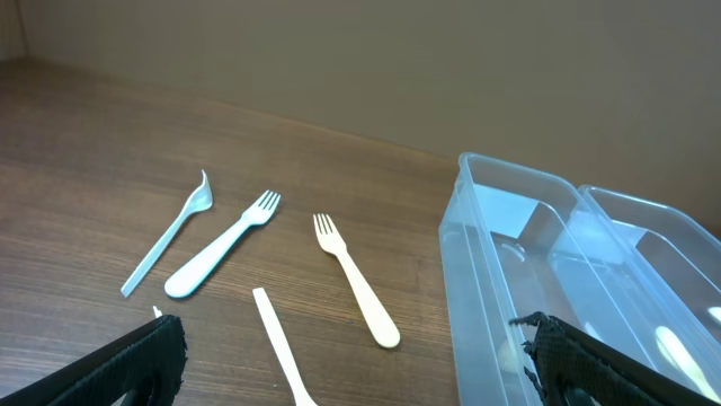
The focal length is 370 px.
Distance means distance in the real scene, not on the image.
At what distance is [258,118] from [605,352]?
58.0 cm

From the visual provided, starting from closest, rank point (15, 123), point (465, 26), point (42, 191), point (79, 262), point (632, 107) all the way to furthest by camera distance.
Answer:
point (79, 262) → point (42, 191) → point (15, 123) → point (465, 26) → point (632, 107)

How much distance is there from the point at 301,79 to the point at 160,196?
0.984ft

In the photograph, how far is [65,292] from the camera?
0.265 meters

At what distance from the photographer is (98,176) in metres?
0.380

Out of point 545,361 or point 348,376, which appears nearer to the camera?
point 545,361

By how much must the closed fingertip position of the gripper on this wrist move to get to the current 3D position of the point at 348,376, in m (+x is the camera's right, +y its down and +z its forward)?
(-0.009, 0.091, 0.169)

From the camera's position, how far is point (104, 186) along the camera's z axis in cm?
36.9

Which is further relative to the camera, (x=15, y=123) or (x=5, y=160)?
(x=15, y=123)

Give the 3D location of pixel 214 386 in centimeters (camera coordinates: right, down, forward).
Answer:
(-9.6, 11.9, 23.7)

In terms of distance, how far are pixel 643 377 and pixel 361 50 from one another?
1.817 ft

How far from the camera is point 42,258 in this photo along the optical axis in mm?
283

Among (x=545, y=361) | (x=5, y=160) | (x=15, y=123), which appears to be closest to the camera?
(x=545, y=361)

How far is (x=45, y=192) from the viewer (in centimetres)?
34.3

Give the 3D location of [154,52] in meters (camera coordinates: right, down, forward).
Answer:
(-0.327, -0.239, 0.571)

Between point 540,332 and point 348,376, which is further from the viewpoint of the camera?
point 348,376

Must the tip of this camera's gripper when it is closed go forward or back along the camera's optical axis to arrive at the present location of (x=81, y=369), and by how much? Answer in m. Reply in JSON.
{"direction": "back", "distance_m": 0.030}

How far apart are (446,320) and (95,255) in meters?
0.305

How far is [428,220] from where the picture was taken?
1.505 ft

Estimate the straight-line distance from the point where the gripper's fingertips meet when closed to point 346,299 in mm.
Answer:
234

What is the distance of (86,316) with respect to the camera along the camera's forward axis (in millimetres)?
255

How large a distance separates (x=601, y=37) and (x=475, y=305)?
0.466 metres

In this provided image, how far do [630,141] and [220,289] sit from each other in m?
0.656

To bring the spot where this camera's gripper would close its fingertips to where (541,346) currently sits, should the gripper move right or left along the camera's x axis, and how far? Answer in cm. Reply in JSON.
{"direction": "right", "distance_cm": 4.6}

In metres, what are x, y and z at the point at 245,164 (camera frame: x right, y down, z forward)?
(-0.149, -0.051, 0.466)

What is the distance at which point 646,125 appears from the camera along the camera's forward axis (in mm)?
580

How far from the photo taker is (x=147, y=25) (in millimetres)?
549
